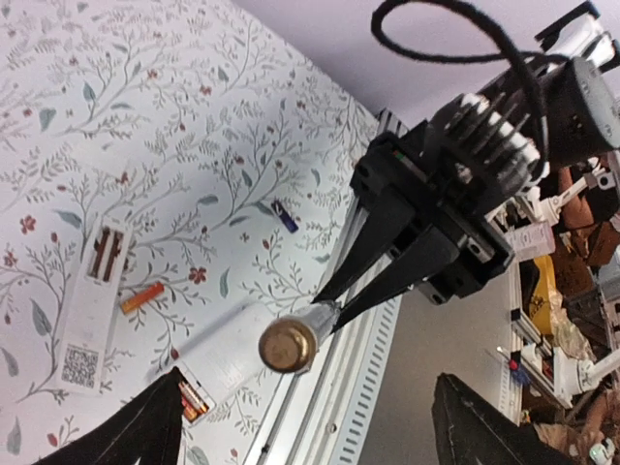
The distance between the lens and the point at 400,408 is 364 millimetres.
The distance between the lens and the point at 46,216 is 231 millimetres.
The distance between the lens and the point at 509,111 is 82 millimetres.
